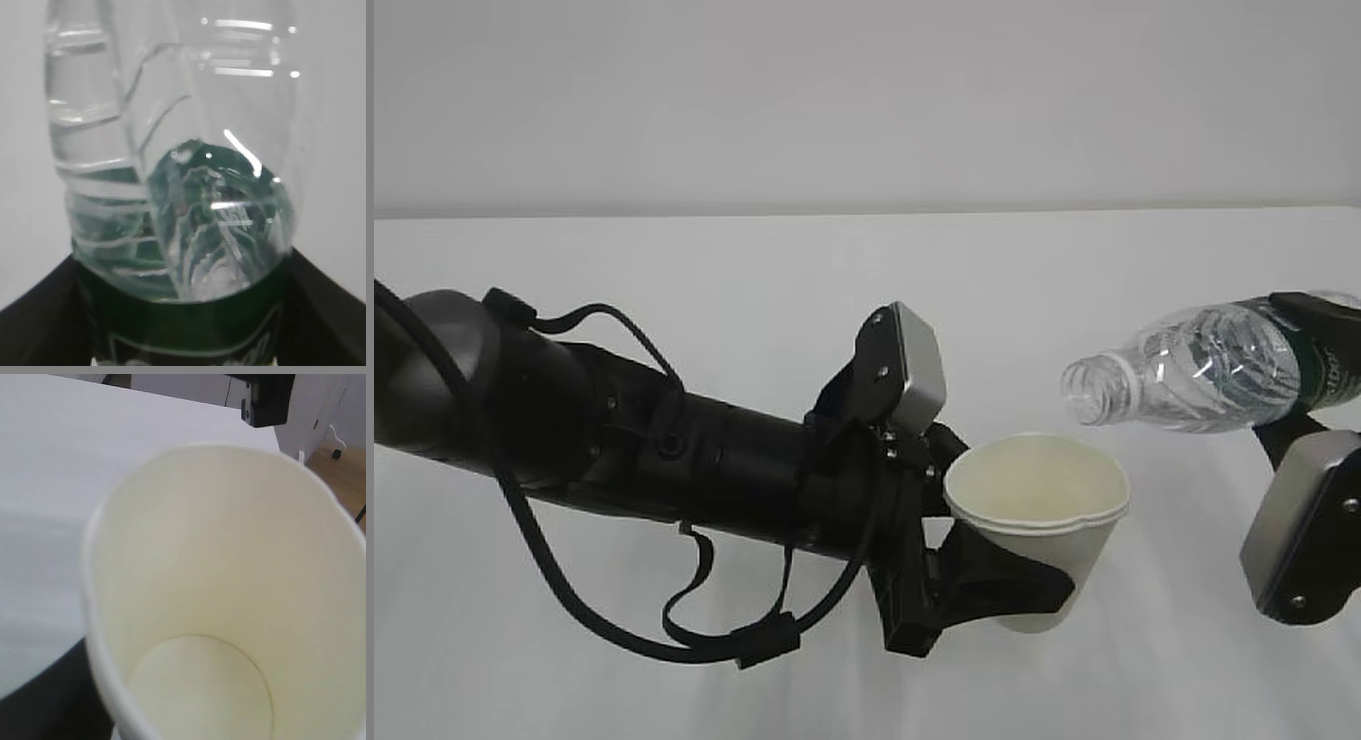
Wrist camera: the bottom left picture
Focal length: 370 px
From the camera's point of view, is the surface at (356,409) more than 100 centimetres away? Yes.
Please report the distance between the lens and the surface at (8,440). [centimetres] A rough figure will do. 35 centimetres.
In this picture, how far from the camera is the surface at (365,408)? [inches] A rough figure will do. 70 inches.
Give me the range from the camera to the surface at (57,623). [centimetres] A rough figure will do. 22 centimetres.
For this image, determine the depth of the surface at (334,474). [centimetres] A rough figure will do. 179 centimetres.
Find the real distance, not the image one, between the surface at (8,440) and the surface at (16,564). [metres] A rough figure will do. 0.16 metres.
